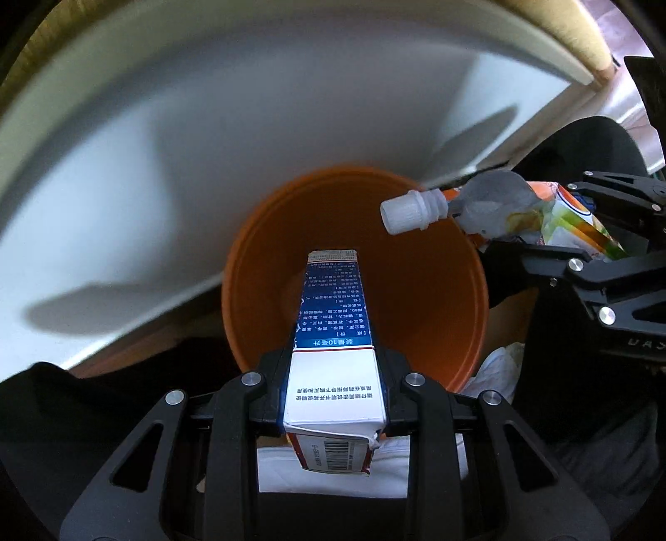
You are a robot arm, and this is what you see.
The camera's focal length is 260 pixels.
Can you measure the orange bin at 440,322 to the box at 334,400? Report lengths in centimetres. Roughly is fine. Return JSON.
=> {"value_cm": 20}
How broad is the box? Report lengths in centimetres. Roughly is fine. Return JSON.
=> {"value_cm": 3}
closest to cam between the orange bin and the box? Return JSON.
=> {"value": "box"}
